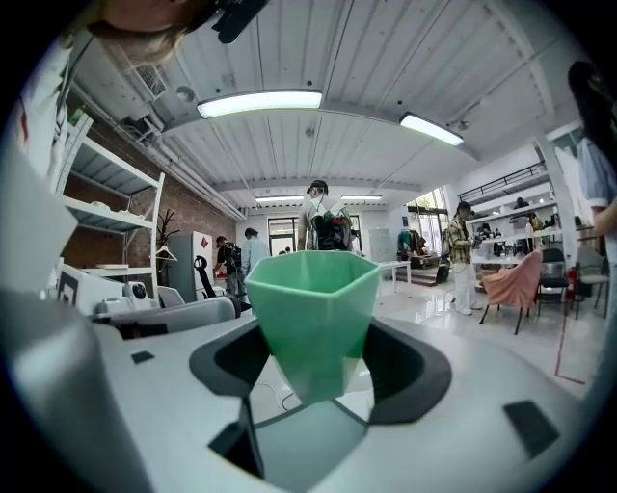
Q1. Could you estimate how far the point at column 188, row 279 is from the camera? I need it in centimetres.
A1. Approximately 171.4cm.

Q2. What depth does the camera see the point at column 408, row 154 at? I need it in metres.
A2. It's about 2.362m away.

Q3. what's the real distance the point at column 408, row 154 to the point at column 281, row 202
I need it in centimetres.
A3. Around 362.2cm, point to point.

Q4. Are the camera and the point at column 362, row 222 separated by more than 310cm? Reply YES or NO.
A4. YES

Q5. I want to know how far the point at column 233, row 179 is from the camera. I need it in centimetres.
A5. I'd estimate 300.2cm.

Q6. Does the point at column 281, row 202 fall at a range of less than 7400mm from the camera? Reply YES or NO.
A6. YES

